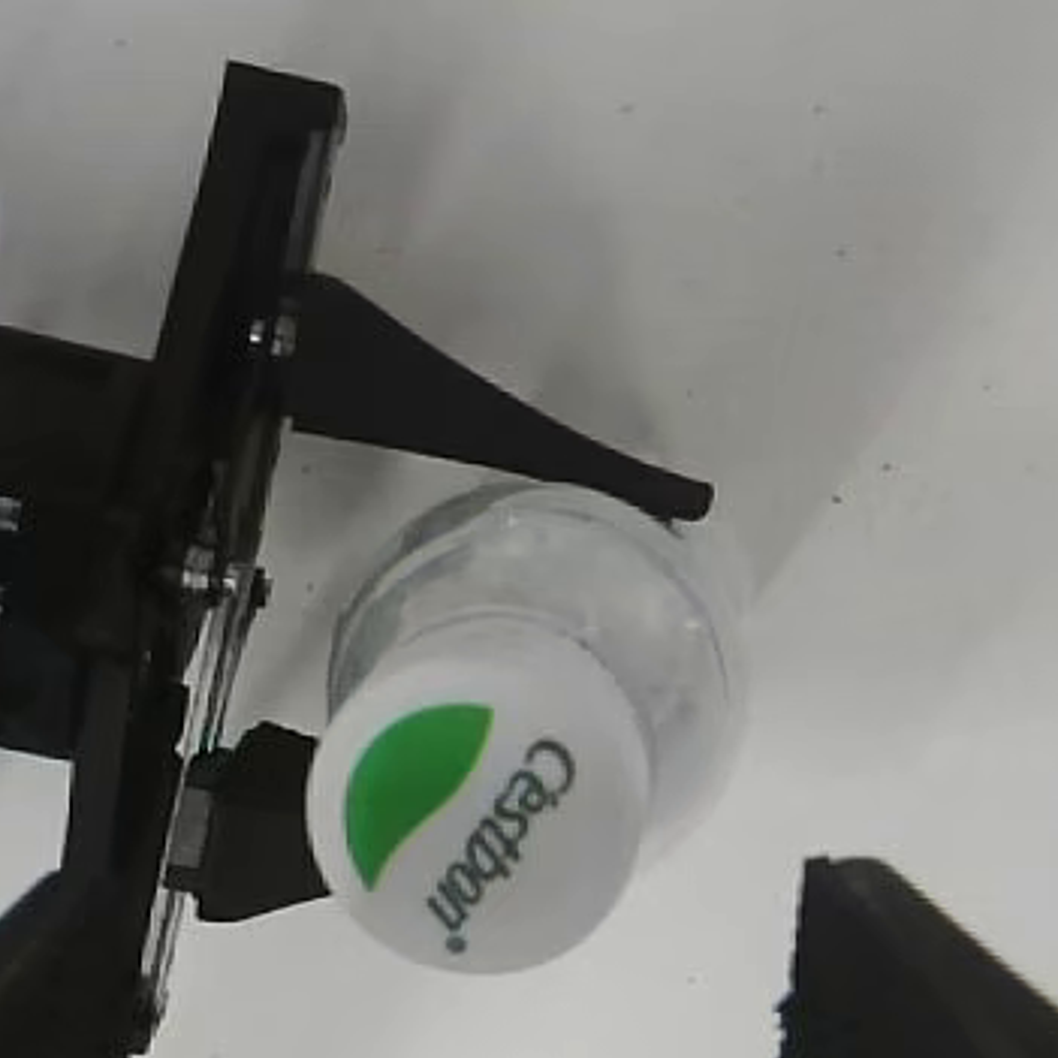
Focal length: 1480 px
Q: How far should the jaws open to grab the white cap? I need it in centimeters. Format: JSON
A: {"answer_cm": 3.3}
